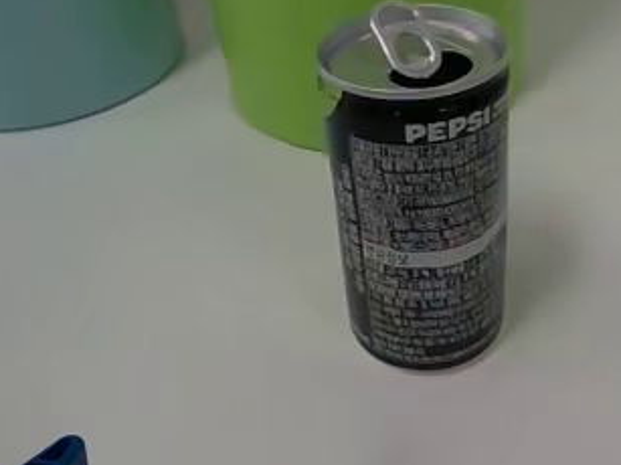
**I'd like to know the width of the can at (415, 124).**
Approx. 4.8 cm.

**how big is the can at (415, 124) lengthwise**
Approx. 11.0 cm.

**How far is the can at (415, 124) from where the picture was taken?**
Approx. 19.7 cm.

